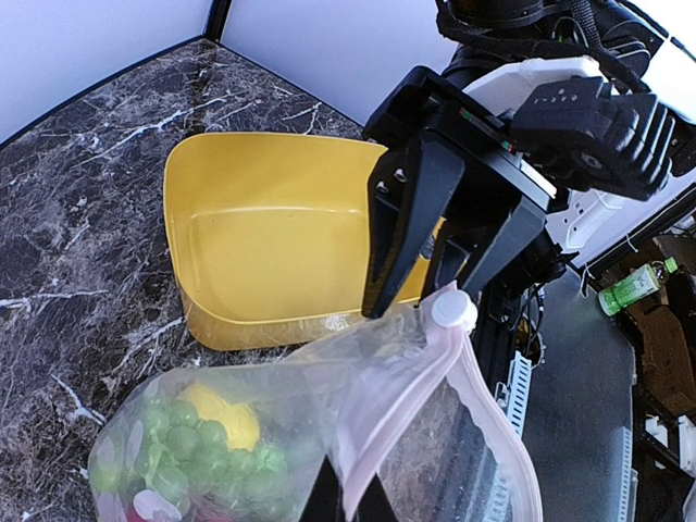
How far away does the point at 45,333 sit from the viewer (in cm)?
28.6

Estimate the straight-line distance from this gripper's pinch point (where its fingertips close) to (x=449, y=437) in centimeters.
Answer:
38.3

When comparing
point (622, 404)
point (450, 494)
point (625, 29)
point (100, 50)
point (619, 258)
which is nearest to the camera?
point (625, 29)

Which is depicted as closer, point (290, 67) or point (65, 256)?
point (65, 256)

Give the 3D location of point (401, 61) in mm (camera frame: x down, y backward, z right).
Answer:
(-365, -605, 114)

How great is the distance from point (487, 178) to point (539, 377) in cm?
50.9

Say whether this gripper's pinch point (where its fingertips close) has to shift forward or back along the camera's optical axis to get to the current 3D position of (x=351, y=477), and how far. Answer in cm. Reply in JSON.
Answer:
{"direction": "back", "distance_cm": 1.9}

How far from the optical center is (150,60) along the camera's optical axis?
54.3 centimetres

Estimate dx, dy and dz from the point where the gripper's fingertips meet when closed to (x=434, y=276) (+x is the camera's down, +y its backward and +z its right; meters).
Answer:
(-0.048, -0.064, 0.038)

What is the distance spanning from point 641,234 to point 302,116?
735mm

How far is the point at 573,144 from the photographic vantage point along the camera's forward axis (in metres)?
0.088

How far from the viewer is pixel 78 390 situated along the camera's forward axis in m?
0.278

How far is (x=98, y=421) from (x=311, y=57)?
27.53 inches

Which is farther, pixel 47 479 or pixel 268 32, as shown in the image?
pixel 268 32

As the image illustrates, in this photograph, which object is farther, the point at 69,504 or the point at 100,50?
the point at 100,50

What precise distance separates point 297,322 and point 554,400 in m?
0.482

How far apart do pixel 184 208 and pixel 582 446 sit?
0.708 meters

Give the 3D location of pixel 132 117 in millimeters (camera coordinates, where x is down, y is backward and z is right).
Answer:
(-213, -463, -304)

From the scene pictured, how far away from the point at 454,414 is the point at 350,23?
0.666 meters

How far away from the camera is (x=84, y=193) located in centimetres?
37.8

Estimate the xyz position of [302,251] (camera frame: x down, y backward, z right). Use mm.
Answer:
(-14, -465, -45)

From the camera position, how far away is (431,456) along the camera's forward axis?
15.40 inches

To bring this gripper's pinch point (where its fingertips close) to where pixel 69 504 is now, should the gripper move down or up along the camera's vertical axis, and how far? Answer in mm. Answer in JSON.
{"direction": "down", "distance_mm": 159}

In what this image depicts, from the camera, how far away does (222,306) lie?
0.386 metres

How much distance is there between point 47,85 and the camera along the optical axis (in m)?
0.386

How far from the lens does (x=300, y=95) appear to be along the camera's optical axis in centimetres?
65.5

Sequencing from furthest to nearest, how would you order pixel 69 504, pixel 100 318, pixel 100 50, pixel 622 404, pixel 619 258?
pixel 619 258 > pixel 622 404 > pixel 100 50 > pixel 100 318 > pixel 69 504
